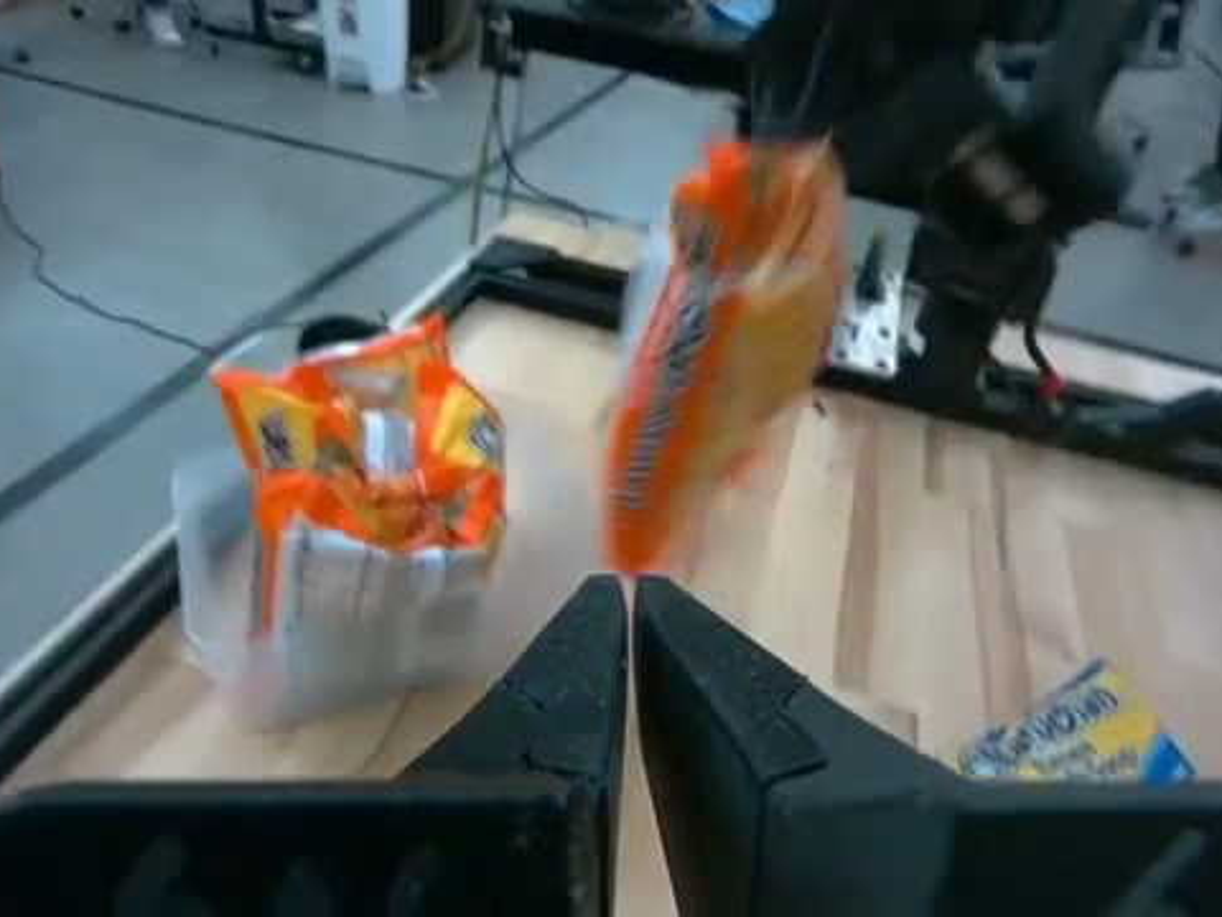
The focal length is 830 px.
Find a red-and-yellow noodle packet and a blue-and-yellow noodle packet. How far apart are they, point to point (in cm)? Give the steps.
Red-and-yellow noodle packet: pixel (362, 429), depth ≈ 37.0 cm
Blue-and-yellow noodle packet: pixel (1088, 737), depth ≈ 35.2 cm
Offset across the image ≈ 34.3 cm
Depth offset = 37.0 - 35.2 = 1.8 cm
Distance = sqrt(offset across the image^2 + depth offset^2) = sqrt(34.3^2 + 1.8^2) = 34.3 cm
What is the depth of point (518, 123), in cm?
366.2
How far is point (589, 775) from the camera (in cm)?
5.8
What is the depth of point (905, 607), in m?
0.456
